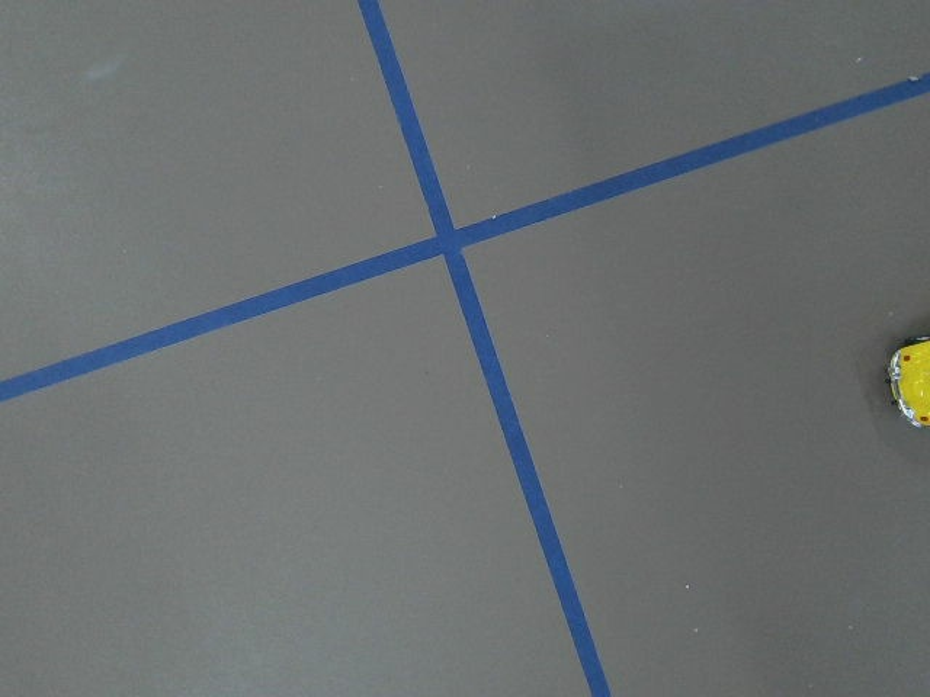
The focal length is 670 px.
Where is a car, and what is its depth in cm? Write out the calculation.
Pixel: (913, 386)
Opposite edges: (908, 343), (908, 420)
Span in pixels = 420 - 343 = 77 px
Actual span ≈ 4.0 cm
Distance = focal length * actual span / span in pixels = 670 * 4.0 / 77 = 34.8 cm
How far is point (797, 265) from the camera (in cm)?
36.5
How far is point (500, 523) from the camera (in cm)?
36.6
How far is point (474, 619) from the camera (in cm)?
36.7
